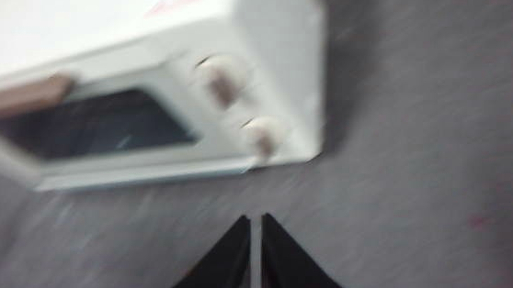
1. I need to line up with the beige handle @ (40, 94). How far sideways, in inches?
6.2 in to the left.
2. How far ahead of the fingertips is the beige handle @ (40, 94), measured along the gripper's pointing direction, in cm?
19.1 cm.
